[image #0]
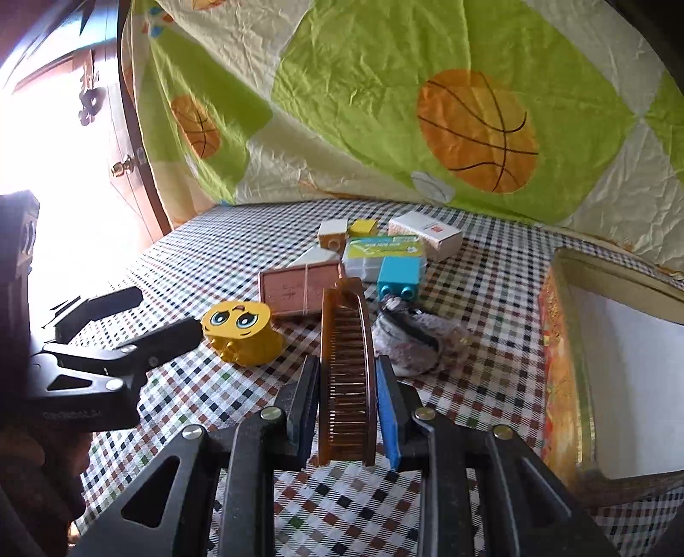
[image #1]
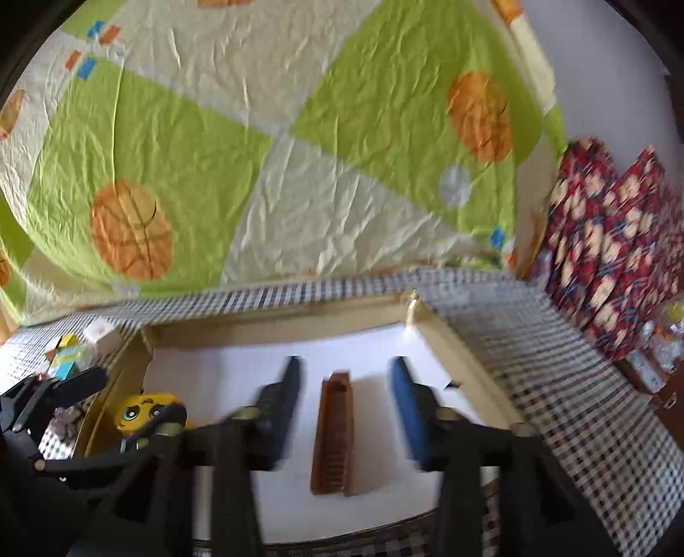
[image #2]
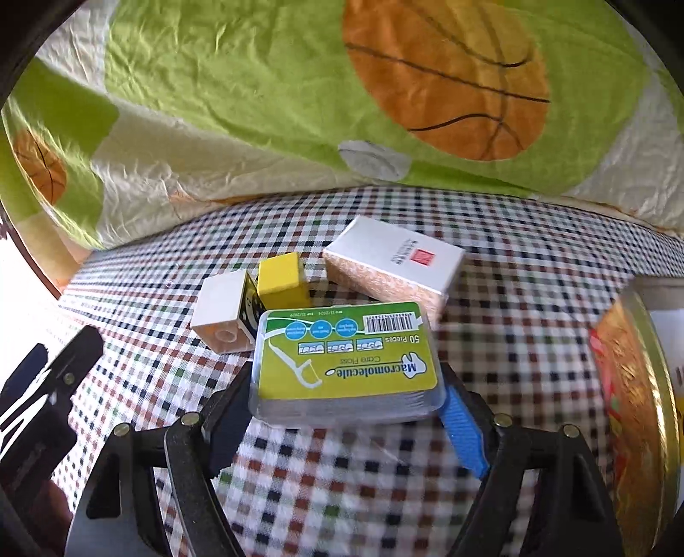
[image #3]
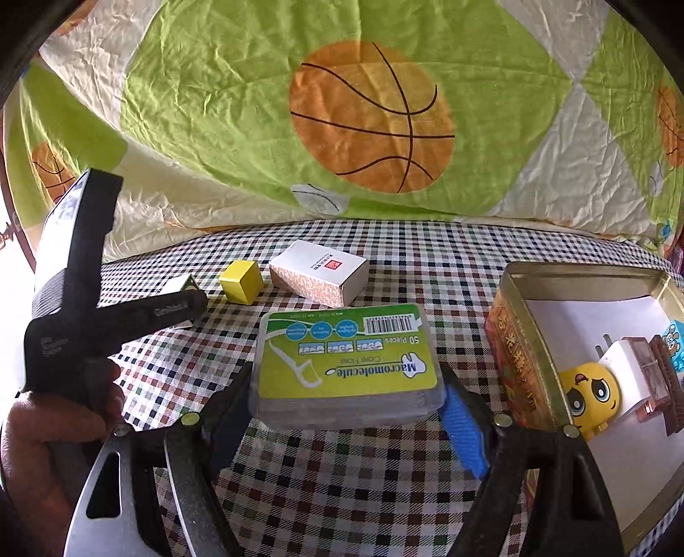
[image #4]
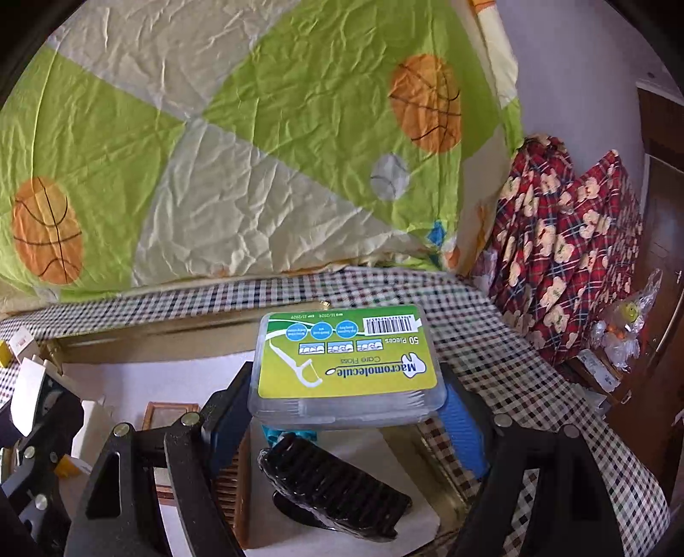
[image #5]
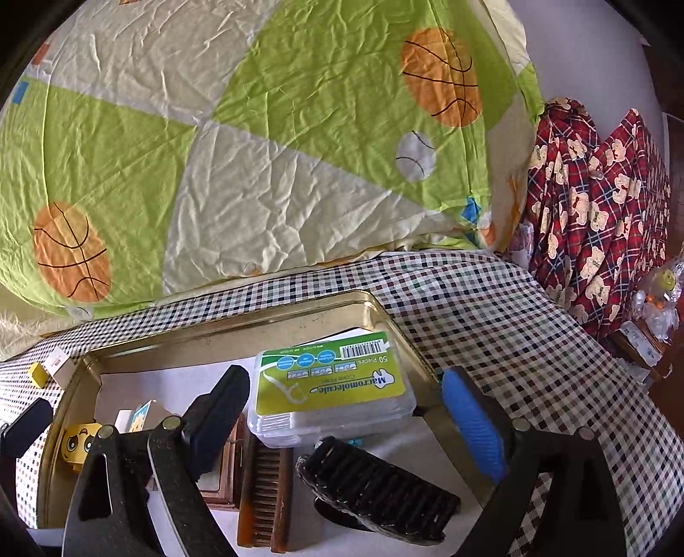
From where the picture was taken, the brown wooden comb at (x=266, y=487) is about 109mm away.
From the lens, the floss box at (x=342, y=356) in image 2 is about 102mm away.
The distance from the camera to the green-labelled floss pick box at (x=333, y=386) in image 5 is 118mm.
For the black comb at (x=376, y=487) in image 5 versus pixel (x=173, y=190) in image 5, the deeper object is pixel (x=173, y=190) in image 5.
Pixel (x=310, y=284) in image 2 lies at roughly 175mm from the camera.
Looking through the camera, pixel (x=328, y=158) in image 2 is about 213mm away.
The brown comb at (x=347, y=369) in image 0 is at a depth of 111mm.
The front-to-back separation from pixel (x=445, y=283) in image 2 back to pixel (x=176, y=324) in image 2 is 40mm.
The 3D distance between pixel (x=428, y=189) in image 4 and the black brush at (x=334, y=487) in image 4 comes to 375mm.
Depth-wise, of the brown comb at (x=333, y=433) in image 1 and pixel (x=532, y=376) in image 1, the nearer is the brown comb at (x=333, y=433) in image 1.
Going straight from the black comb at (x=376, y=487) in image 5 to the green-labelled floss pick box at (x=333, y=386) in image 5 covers 51mm.
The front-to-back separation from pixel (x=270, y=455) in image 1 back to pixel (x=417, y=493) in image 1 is 57mm.
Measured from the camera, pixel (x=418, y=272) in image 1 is 390mm away.
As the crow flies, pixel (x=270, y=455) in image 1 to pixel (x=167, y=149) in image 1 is 360mm.
